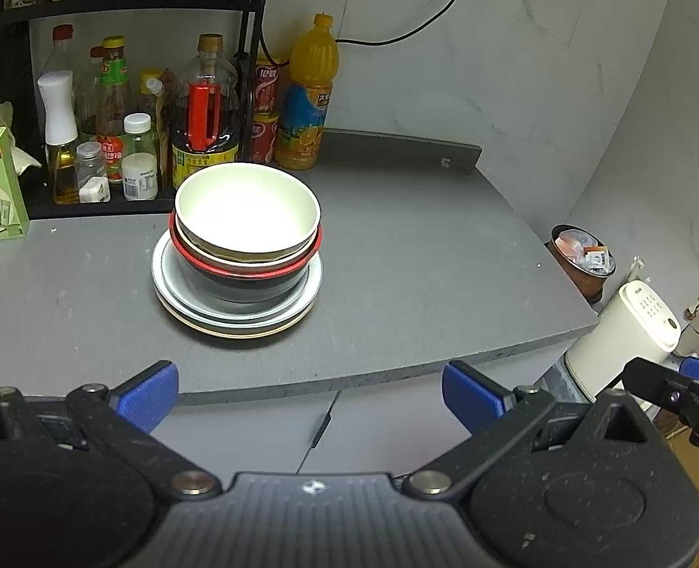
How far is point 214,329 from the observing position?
0.380m

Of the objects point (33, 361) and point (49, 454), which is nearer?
point (49, 454)

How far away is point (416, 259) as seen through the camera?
592 mm

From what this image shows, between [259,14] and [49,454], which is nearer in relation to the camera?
[49,454]

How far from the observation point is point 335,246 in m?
0.565

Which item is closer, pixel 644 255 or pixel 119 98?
pixel 119 98

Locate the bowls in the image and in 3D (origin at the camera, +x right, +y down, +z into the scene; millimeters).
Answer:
(247, 217), at (-108, -70, 416)

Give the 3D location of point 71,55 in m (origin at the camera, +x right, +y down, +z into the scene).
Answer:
(-0.400, -0.333, 0.417)

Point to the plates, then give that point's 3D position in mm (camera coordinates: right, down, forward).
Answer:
(237, 310), at (-109, 27, 388)

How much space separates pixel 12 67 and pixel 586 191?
4.904ft

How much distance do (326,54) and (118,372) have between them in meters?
0.524

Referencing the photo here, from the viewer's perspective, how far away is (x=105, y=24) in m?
0.437

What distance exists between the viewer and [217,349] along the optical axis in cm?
40.4

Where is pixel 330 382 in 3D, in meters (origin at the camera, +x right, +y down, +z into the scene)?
(-0.019, 0.106, 0.425)

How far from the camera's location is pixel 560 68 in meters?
0.774

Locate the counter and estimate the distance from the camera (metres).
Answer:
(425, 285), 0.556 metres

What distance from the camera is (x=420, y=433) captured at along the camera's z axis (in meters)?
0.675

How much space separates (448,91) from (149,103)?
0.579 metres

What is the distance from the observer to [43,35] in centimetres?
40.2

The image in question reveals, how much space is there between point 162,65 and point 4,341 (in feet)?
1.548
